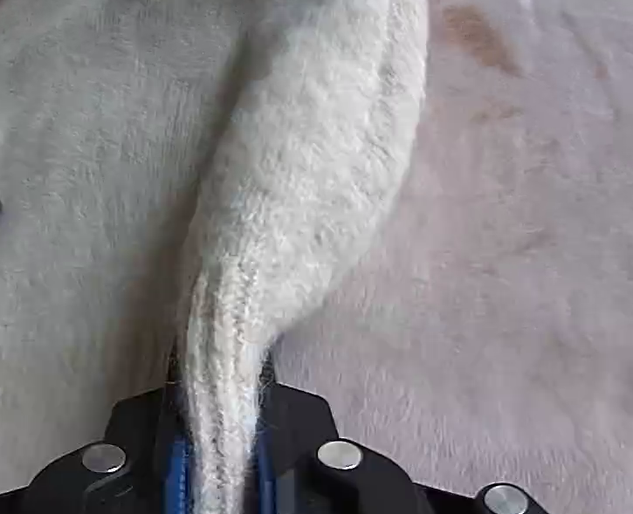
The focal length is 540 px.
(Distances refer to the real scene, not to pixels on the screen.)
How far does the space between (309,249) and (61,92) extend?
14.7 centimetres

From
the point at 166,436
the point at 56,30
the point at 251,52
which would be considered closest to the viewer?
the point at 166,436

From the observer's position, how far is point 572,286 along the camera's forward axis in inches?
3.73

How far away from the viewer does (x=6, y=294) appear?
0.164m

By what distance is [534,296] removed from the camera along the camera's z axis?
0.097m

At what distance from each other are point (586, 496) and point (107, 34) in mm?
218

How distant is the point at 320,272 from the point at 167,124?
0.250 ft

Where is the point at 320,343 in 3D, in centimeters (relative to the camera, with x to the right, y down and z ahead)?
(0.1, 1.8, 11.4)

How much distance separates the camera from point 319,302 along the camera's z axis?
11.5cm

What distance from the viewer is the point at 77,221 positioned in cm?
16.0

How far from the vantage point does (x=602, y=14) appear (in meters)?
0.109

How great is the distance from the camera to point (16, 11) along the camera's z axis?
26.1 centimetres

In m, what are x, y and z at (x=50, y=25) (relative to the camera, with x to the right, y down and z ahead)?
(-0.129, -0.115, 0.227)

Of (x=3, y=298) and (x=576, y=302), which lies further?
(x=3, y=298)

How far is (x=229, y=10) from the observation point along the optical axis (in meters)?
0.162

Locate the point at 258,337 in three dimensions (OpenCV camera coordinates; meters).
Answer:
(-0.011, 0.015, 0.101)

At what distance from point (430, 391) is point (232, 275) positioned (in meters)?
0.044

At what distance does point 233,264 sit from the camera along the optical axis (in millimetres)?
102

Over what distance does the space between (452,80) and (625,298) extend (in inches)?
2.52

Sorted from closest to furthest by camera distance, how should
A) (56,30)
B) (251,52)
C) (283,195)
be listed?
(283,195), (251,52), (56,30)

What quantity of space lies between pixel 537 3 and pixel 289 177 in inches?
3.11

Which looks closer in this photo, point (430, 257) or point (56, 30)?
point (430, 257)
